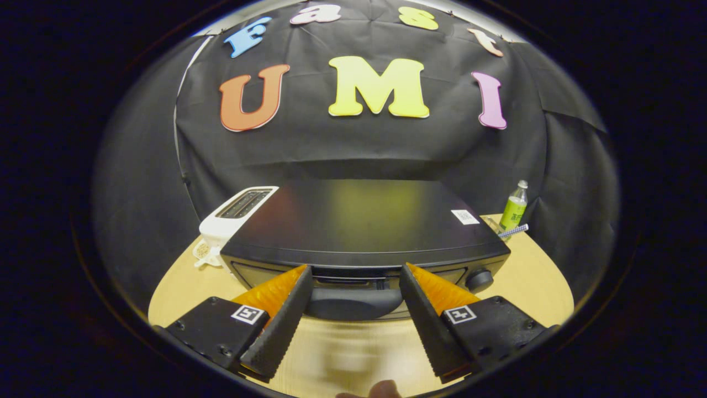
Quick one: depth of the dark handle at (353, 300)? Answer in m. Answer: 0.118
Out of the white slot toaster at (235, 212) and the round knob at (479, 278), which one is the farther away? Answer: white slot toaster
How much distance separates the camera from the black toaster oven at (364, 220)? Answer in m. Answer: 0.209
Depth of the surface at (365, 301) from the viewer? Answer in m. Answer: 0.118
I'd like the distance from the camera to the surface at (265, 123). Answer in m. Answer: 0.509
